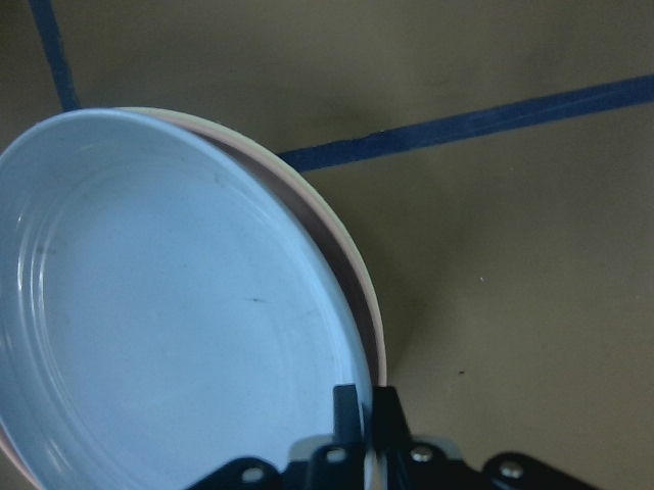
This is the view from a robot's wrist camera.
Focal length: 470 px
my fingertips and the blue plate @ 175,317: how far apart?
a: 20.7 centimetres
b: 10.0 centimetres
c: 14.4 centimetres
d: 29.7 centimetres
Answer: b
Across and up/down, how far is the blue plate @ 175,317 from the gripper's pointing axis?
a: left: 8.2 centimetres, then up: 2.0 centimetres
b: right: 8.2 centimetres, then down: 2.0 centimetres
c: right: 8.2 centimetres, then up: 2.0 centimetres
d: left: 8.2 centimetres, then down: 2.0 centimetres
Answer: a
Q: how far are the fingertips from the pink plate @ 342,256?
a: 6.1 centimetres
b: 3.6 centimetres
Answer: a
